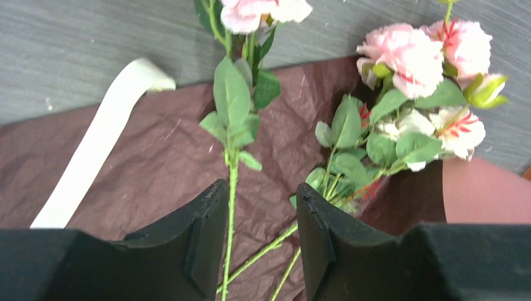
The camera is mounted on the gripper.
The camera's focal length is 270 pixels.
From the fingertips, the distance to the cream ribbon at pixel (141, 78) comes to 13 centimetres.
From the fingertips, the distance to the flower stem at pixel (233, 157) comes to 10 centimetres.
